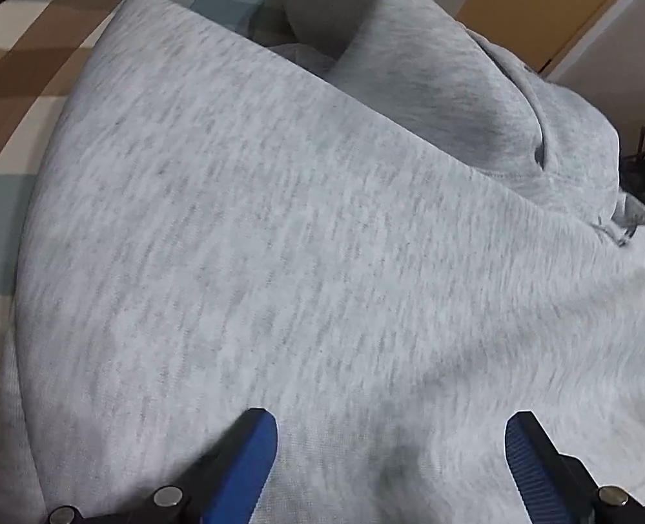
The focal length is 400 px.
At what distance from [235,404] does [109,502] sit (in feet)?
0.15

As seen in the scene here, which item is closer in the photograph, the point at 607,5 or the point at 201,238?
the point at 201,238

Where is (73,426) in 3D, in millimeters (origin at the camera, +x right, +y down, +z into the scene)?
(-66, 38, 81)

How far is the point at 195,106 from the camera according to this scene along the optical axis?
0.12 meters

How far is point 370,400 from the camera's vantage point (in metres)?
0.12

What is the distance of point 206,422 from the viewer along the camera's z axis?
0.313 feet

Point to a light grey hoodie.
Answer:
(326, 264)

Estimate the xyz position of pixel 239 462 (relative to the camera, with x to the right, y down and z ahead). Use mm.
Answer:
(-20, 44, 81)

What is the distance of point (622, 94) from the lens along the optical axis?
4.592 feet

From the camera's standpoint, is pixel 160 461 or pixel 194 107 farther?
pixel 194 107

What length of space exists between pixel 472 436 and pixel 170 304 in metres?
0.10

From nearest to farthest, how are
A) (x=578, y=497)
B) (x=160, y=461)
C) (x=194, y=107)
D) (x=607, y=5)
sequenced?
(x=578, y=497) → (x=160, y=461) → (x=194, y=107) → (x=607, y=5)

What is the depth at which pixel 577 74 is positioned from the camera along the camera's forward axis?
1680 mm

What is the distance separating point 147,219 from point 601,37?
2401 millimetres

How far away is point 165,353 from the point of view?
0.322 feet

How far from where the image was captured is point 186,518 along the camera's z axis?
0.204ft

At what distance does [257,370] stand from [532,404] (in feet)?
0.34

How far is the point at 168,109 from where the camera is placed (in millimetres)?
117
